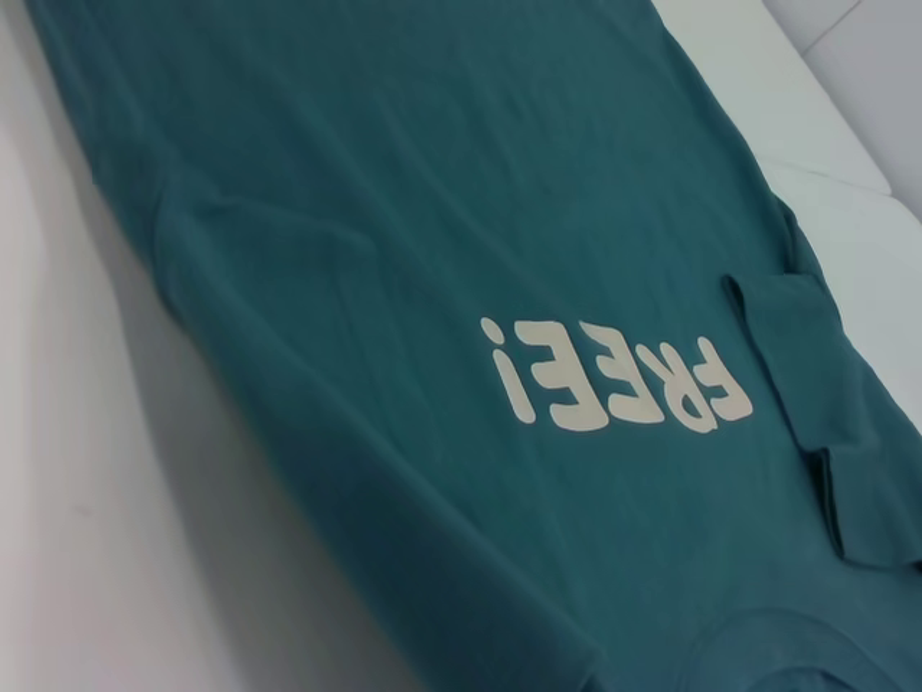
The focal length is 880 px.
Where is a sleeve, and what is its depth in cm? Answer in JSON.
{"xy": [859, 443], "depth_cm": 49.5}
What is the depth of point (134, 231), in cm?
27.9
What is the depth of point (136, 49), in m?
0.325
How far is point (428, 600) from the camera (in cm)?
23.4
